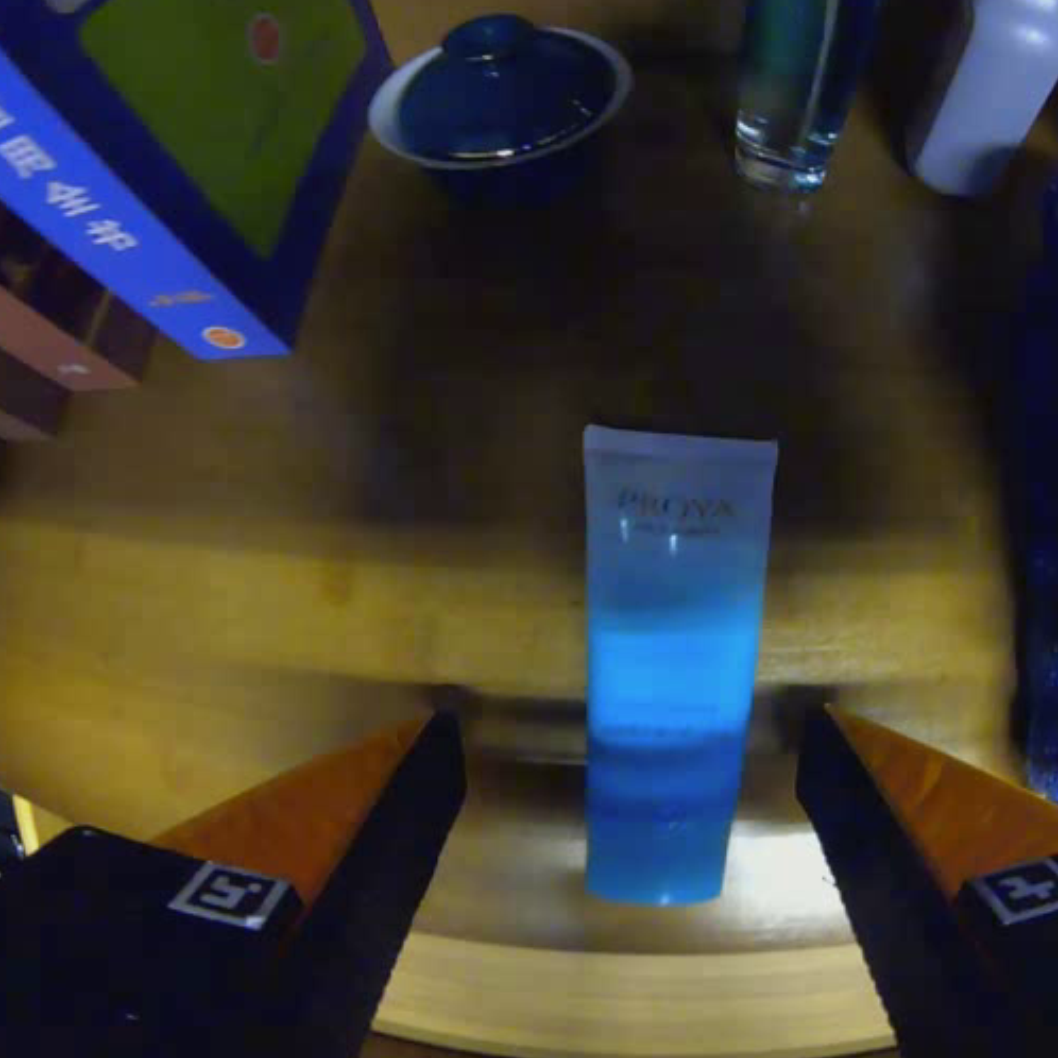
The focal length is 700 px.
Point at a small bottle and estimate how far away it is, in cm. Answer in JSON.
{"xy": [1001, 60], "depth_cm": 13.9}
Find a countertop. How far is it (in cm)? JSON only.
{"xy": [215, 602], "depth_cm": 16.9}
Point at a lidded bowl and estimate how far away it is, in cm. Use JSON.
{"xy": [500, 103], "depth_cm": 16.1}
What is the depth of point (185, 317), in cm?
16.8
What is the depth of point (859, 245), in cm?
20.1
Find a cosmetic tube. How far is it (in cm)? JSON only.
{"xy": [672, 655], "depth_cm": 14.3}
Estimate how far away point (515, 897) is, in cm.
14.3
